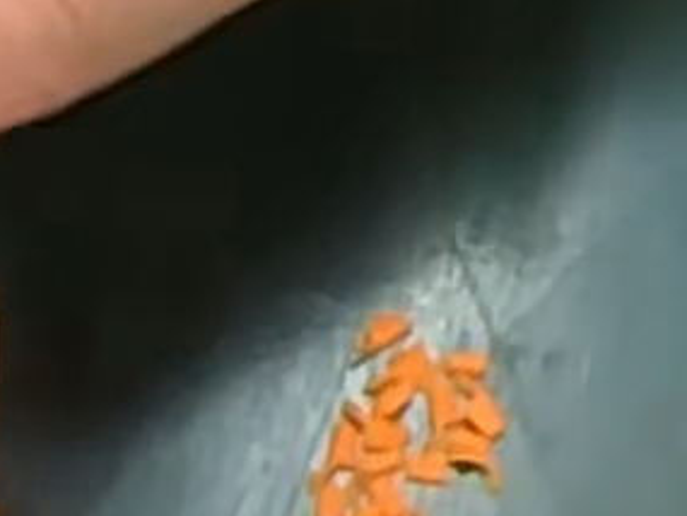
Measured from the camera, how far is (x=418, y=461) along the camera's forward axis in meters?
0.229

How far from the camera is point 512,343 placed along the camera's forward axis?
23.7 cm

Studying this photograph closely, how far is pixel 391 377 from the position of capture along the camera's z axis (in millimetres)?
233

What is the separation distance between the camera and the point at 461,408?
0.232 m

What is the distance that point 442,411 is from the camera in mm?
232

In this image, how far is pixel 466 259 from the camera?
242mm

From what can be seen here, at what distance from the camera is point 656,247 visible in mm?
245

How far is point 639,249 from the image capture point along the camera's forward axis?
0.803 feet
